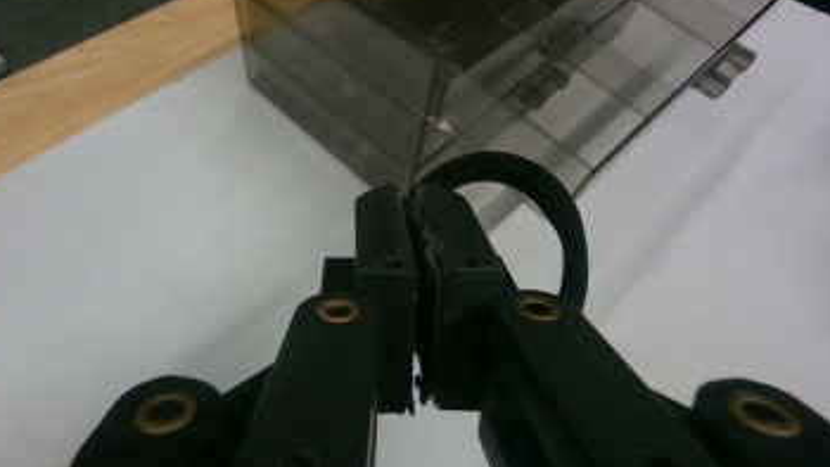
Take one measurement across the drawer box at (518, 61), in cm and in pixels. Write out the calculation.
Real size ≈ 25.2 cm
Opposite edges: (243, 61), (750, 61)
Size in pixels = 750 − 243 = 507 px
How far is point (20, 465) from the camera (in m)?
0.202
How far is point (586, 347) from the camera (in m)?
0.065
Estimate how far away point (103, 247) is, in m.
0.254
